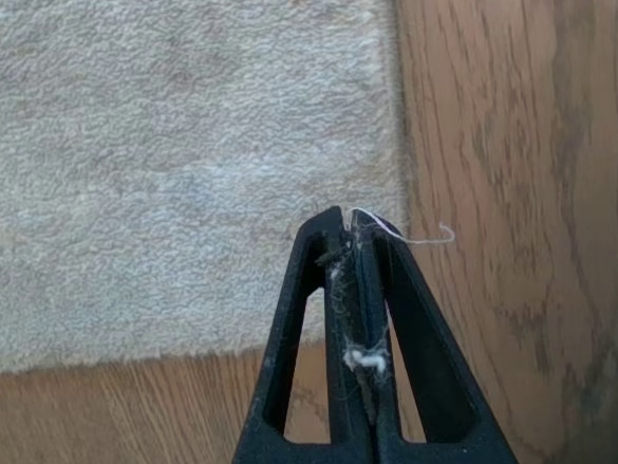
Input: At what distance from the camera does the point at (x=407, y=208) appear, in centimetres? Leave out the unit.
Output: 45.1
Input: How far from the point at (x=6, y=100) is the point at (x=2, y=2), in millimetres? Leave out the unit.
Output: 57
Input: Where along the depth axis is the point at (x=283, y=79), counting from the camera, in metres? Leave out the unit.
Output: 0.414
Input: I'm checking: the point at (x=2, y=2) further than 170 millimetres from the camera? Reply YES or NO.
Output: YES
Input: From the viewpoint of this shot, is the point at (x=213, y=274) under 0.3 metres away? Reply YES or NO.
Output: NO
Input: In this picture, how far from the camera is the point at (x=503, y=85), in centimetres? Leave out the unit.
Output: 42.6
